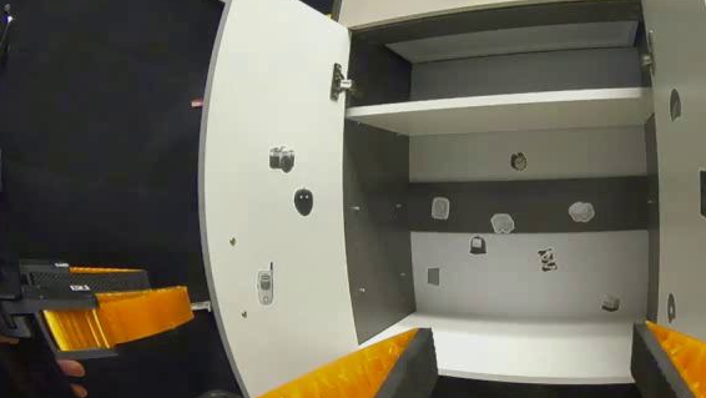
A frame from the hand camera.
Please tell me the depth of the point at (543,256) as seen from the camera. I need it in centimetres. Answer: Looks like 61.6cm.
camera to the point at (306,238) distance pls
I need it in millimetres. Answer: The camera is 460mm from the point at (306,238).
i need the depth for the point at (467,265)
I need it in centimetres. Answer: Around 68.9cm.
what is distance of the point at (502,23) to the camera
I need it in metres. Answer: About 0.452m from the camera.
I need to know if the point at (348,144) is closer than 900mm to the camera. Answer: yes
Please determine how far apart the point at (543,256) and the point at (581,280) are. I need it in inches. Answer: It comes to 3.3in.
